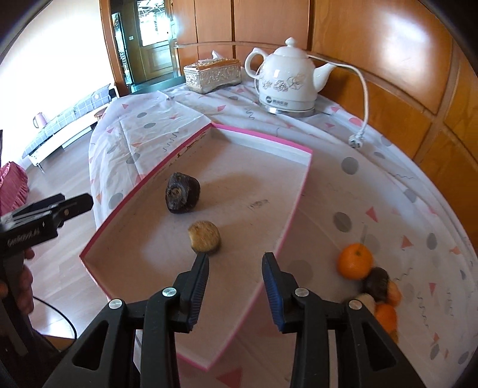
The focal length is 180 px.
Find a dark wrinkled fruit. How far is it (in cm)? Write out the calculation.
Location: (181, 193)
Edges: (176, 213), (187, 175)
Span in pixels = √((187 - 176)² + (213 - 175)²) = 40 px
Actual span ≈ 4.7 cm
Depth = focal length × actual span / span in pixels = 180 × 4.7 / 40 = 21.1 cm
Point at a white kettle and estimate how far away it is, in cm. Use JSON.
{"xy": [287, 79], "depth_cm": 31.3}
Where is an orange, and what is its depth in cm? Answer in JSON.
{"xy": [355, 260], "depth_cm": 15.2}
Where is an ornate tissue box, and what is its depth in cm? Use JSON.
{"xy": [213, 75], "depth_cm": 47.0}
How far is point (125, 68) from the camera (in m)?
2.536
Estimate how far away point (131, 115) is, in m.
0.450
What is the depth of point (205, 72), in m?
0.452
